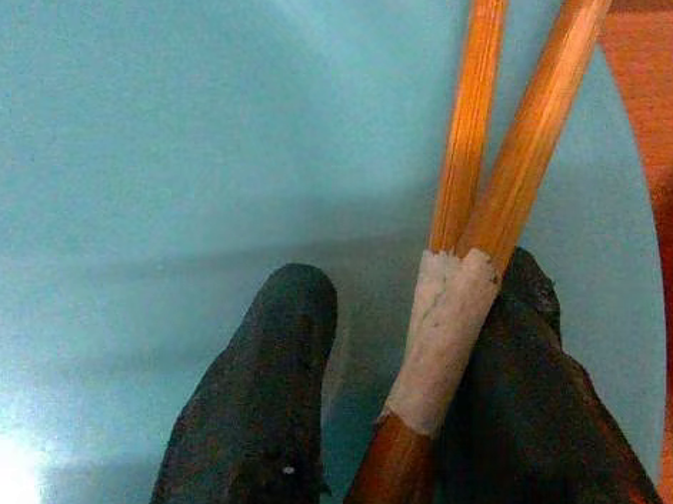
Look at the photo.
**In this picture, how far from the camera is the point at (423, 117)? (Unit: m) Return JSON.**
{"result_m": 0.109}

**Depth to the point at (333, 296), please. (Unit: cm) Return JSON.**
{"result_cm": 9.1}

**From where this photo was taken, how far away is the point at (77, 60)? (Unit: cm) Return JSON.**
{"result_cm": 11.1}

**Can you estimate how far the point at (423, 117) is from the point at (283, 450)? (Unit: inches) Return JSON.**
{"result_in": 2.7}

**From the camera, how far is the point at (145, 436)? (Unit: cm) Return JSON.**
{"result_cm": 9.0}

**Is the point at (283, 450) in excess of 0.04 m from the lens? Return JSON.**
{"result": true}

